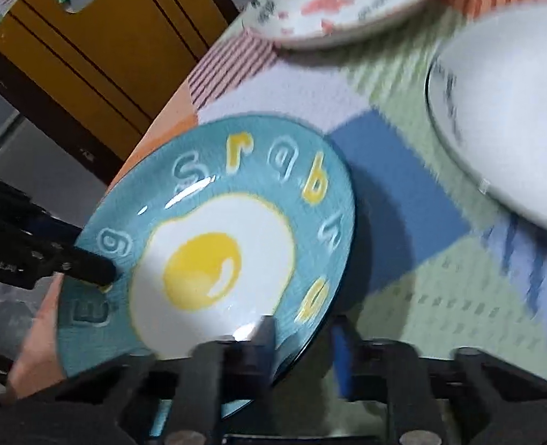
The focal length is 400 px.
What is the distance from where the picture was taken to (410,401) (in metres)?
0.067

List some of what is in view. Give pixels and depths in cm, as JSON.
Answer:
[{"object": "yellow-brown wooden chair", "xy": [103, 41], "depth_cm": 51.6}]

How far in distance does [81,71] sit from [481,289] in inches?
21.88

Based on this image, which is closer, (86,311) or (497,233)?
(497,233)

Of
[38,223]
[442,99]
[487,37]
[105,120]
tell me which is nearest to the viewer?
[442,99]

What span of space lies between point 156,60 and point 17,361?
1.580 feet

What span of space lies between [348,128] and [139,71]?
440mm

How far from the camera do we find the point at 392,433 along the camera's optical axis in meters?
0.058

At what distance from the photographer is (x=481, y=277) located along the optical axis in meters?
0.163

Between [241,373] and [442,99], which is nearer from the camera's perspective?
[241,373]

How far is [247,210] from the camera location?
24.2 centimetres

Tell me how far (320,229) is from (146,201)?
0.456 ft

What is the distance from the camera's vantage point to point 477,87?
0.629 ft

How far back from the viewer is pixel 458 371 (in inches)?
3.19

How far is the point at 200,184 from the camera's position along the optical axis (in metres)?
0.272

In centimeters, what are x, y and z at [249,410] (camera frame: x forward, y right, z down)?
(17.5, -1.2, 8.9)

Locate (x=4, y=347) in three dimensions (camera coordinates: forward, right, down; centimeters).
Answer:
(116.9, -99.7, 43.9)

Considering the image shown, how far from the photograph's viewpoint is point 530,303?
0.477 ft
